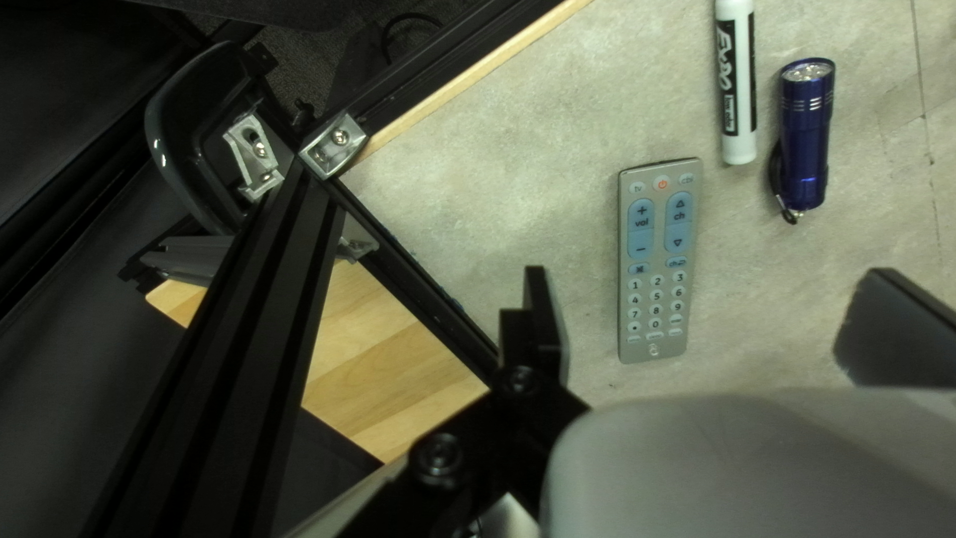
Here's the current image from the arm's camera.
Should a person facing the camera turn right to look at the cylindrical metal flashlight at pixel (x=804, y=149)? no
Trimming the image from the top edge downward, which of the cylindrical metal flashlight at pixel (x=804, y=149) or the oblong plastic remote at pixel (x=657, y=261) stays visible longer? the oblong plastic remote
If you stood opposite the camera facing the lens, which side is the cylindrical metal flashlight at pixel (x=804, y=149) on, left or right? left
